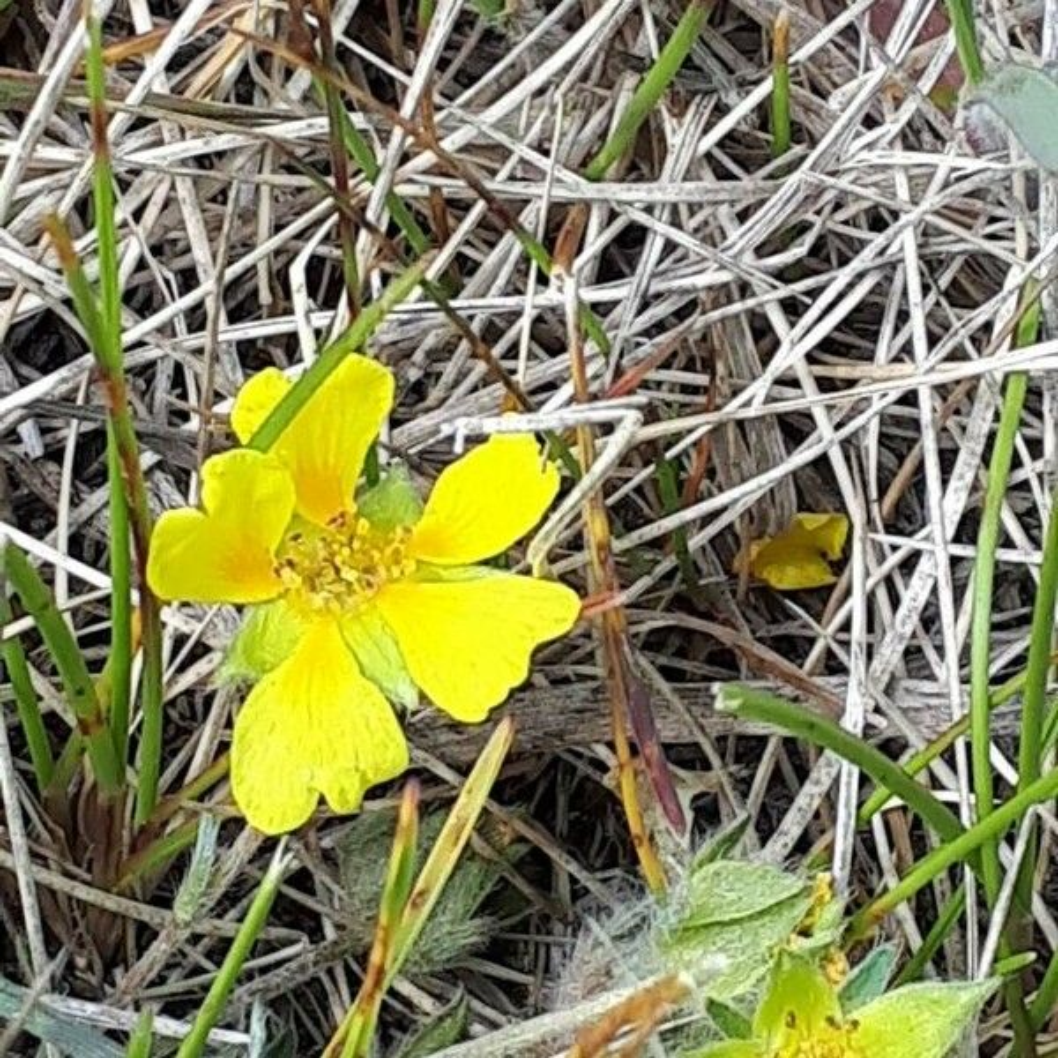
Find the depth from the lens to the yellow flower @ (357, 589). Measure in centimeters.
11.5
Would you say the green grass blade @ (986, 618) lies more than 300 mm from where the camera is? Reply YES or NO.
NO
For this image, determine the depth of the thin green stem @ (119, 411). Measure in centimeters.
11.0
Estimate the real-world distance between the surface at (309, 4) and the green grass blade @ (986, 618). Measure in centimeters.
3.8
